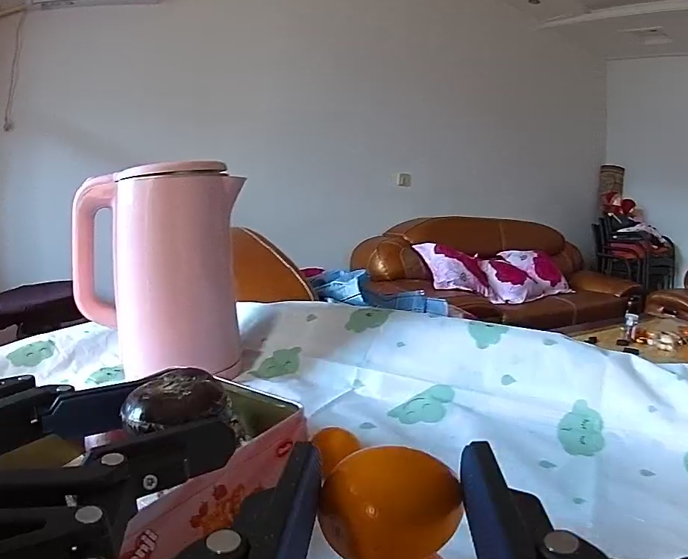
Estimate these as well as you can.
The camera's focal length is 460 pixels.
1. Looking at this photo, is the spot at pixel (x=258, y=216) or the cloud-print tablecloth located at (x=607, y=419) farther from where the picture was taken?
The spot at pixel (x=258, y=216), I'd say.
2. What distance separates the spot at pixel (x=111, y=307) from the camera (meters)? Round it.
Close to 0.48 meters.
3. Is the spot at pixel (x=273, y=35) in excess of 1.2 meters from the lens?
yes
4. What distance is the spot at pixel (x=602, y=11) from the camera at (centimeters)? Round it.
About 303 centimeters.
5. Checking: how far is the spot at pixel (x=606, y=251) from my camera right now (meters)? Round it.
Approximately 3.66 meters.
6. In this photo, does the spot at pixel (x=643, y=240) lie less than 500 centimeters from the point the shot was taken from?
yes
